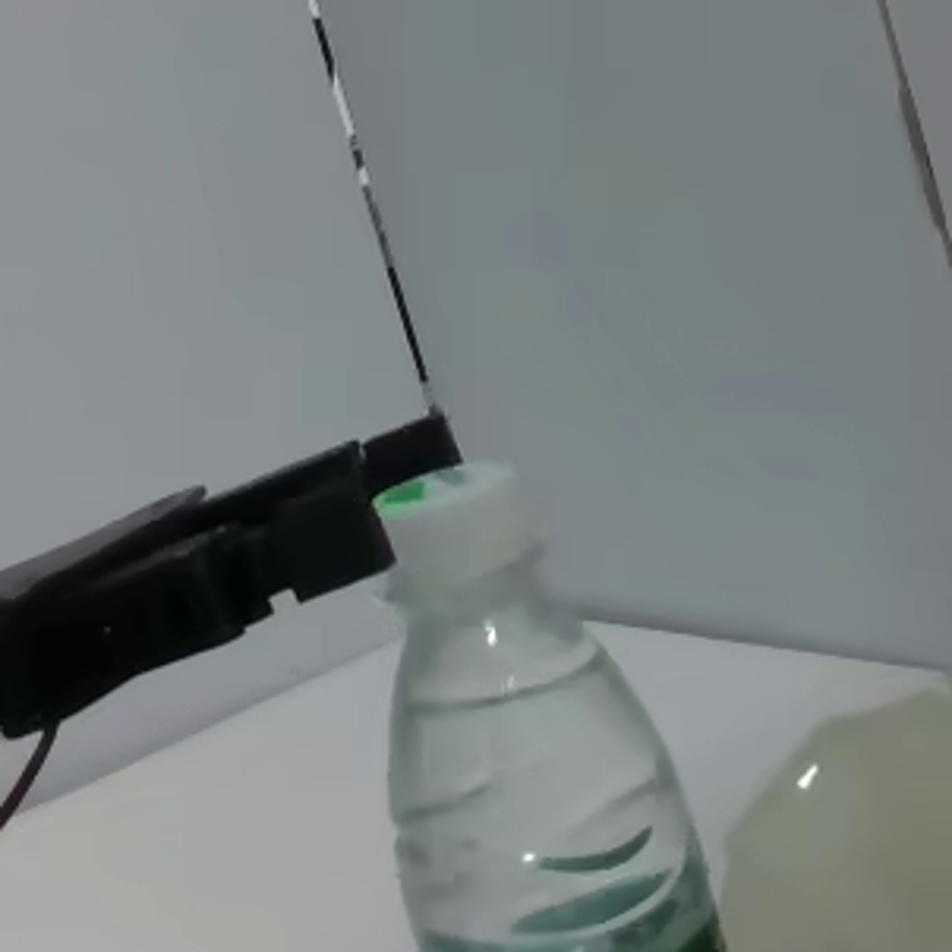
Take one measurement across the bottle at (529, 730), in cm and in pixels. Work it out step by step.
Real span: about 5.4 cm
Edge pixels: (389, 758), (643, 708)
Span in pixels = sqrt((643 - 389)^2 + (758 - 708)^2) = 259 px
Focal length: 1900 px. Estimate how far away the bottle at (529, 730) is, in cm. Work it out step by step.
Distance from the camera = focal length * real span / span in pixels = 1900 * 5.4 / 259 = 39.6 cm
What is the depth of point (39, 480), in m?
0.901
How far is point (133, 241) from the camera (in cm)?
93.3
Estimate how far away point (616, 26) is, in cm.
78.0
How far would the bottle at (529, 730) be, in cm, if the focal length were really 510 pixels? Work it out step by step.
Distance from the camera = focal length * real span / span in pixels = 510 * 5.4 / 259 = 10.6 cm
